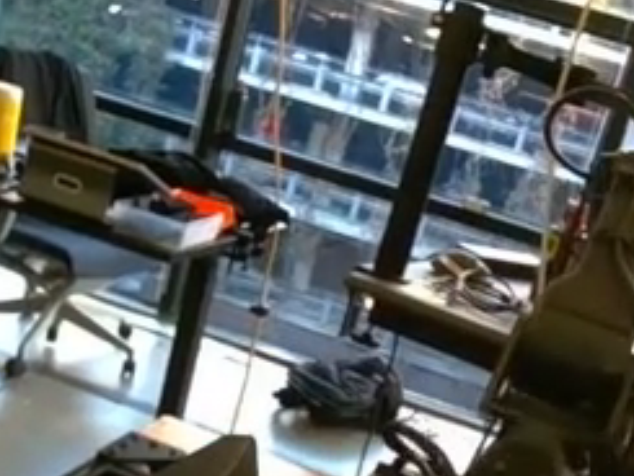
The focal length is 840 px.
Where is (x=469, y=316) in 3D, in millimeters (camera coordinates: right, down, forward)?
(211, 109, 1135)

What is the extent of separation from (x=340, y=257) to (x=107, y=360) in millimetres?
1033

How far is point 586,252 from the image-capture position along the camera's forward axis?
1.652 ft

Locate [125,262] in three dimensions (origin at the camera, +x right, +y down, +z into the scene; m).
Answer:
(-0.722, 0.104, 3.312)

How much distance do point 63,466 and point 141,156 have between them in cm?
96.2

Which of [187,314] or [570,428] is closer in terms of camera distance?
[570,428]

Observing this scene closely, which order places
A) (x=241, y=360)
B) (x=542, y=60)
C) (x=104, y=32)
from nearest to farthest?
1. (x=542, y=60)
2. (x=241, y=360)
3. (x=104, y=32)

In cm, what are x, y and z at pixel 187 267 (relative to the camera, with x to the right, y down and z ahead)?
(-35.1, 8.9, 237.3)

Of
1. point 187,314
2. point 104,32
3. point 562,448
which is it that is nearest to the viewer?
point 562,448

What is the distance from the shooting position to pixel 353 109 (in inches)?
139.95

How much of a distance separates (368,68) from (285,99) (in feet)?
1.233

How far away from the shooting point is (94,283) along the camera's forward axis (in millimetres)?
3400

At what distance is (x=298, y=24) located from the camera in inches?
141.78

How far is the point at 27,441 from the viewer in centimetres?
265.6

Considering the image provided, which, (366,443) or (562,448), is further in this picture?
(366,443)

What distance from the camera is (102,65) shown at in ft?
12.656

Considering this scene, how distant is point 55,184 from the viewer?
2.136 meters

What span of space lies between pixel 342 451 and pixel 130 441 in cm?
220.6

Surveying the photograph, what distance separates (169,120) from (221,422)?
1.456 meters

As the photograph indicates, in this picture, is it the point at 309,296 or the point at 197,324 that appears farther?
the point at 309,296

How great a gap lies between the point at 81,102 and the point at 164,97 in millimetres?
432

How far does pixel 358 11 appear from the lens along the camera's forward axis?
3524mm

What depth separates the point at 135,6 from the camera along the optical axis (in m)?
3.797
